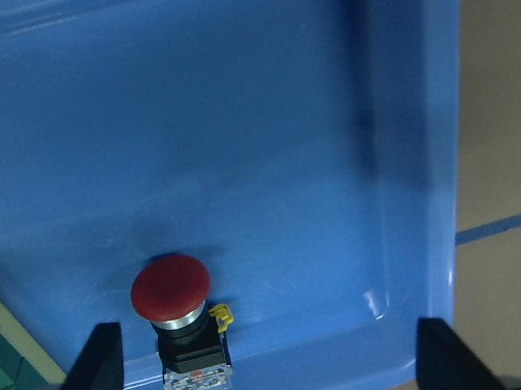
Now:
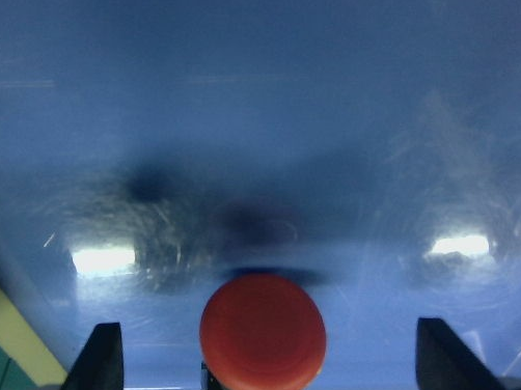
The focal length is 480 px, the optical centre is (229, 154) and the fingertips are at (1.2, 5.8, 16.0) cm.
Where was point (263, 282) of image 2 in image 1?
[165, 259]
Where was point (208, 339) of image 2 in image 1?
[135, 297]
